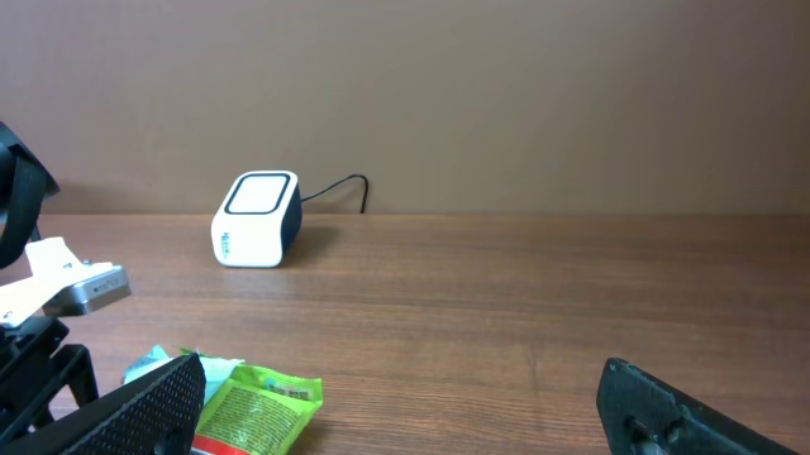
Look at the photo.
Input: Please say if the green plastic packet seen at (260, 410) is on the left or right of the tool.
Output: left
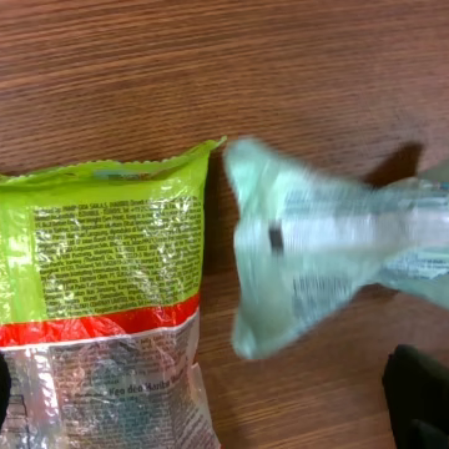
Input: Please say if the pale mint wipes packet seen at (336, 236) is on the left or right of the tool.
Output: right
